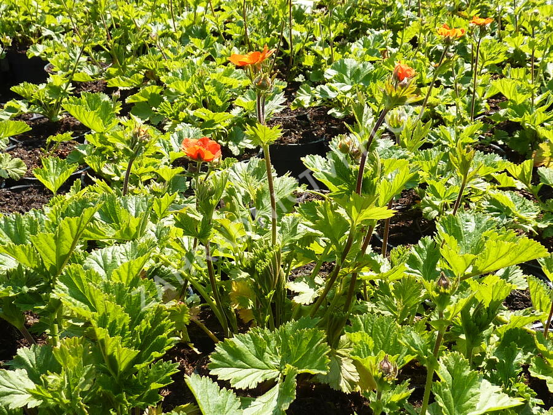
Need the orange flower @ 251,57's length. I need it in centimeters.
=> ~4.0 cm
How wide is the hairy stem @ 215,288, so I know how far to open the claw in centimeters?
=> ~0.4 cm
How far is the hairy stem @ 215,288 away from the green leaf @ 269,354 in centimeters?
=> ~11.2 cm
